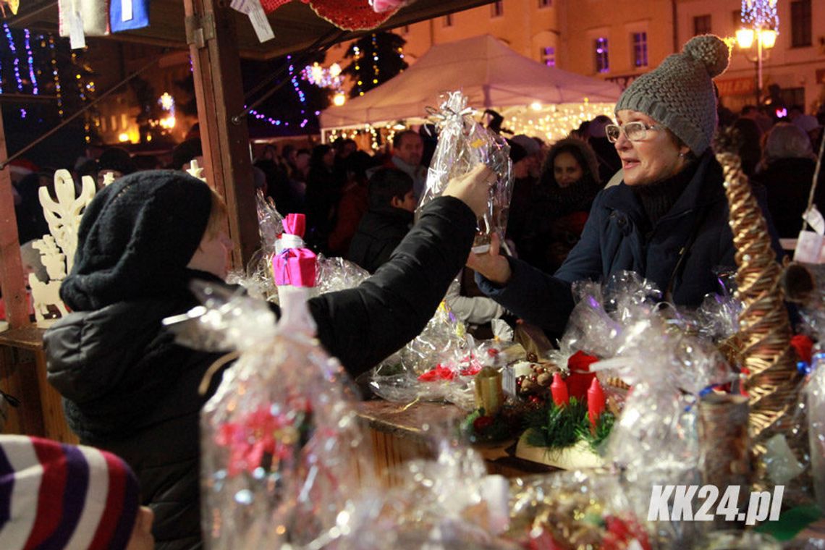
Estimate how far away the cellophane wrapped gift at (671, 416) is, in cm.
128.6
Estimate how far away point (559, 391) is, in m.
2.137
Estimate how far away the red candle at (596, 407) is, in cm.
198.0
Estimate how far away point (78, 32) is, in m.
3.391
